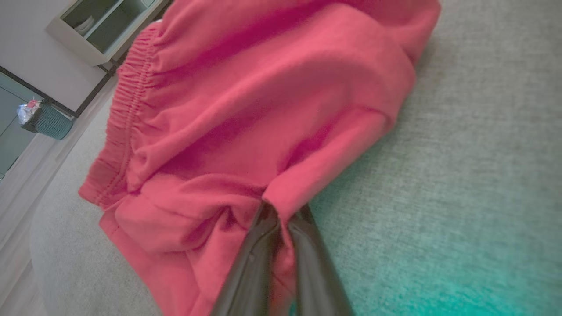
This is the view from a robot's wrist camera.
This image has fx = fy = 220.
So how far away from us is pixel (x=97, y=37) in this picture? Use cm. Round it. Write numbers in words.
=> one hundred fifty-one centimetres
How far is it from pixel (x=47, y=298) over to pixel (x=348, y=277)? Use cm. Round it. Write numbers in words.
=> twenty-nine centimetres
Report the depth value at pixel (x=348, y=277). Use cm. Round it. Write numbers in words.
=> eight centimetres
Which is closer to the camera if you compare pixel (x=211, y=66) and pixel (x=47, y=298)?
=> pixel (x=211, y=66)
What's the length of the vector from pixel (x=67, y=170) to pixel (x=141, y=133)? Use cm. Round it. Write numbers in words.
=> twenty-eight centimetres
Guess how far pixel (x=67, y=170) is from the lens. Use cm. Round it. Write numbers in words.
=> twenty-nine centimetres
